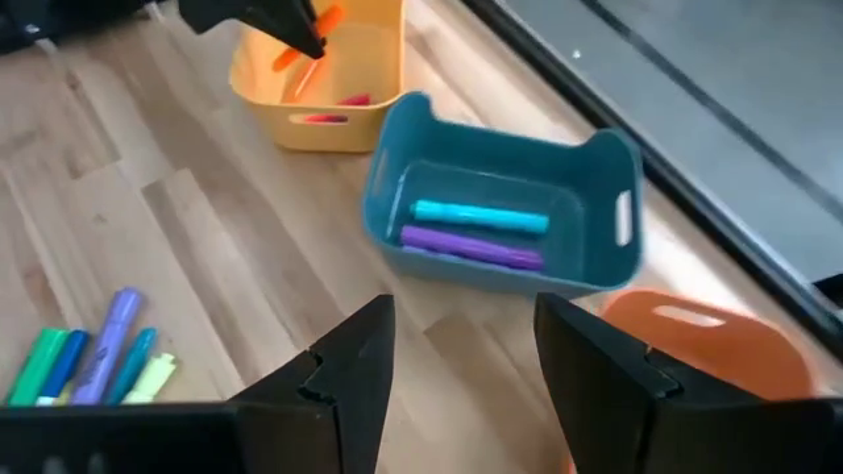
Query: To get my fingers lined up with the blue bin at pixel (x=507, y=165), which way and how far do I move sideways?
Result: 6.2 centimeters right.
